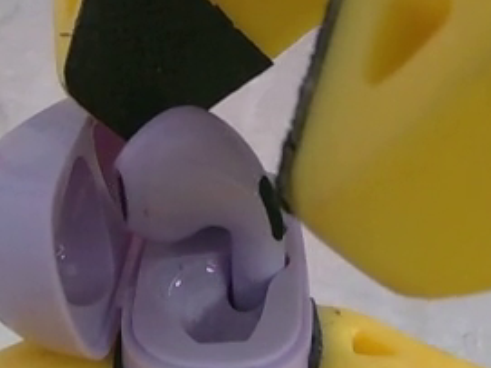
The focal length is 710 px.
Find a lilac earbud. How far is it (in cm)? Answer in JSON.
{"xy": [191, 173], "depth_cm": 7.9}
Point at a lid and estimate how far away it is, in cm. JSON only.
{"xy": [46, 242], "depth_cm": 6.5}
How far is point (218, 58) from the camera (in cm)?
9.0
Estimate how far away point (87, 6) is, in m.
0.079
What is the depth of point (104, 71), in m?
0.081
